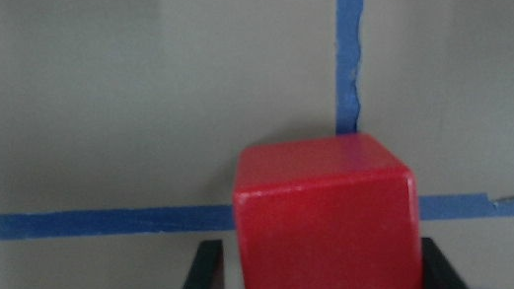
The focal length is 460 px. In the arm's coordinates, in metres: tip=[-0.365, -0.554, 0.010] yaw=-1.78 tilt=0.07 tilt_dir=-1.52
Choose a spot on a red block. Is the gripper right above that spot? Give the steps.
Red block: pixel (328, 208)
Where the gripper would land: (314, 261)
Gap right in the picture ≈ 0.000 m
Gap up in the picture ≈ 0.031 m
Picture right, in the arm's axes = (cos(yaw), sin(yaw)) = (cos(-1.78), sin(-1.78)) = (-0.208, -0.978)
Picture up, in the arm's axes = (-sin(yaw), cos(yaw)) = (0.978, -0.208)
Move = gap right * picture right + gap up * picture up = 0.000 * (-0.208, -0.978) + 0.031 * (0.978, -0.208) = (0.030, -0.006) m
Goal = tip + move = (-0.365, -0.554) + (0.030, -0.006) = (-0.335, -0.560) m
Distance to move = sqrt(0.030^2 + (-0.006)^2) = 0.031 m
Lined up (within 0.02 m)? 0.031 >= 0.02, so no
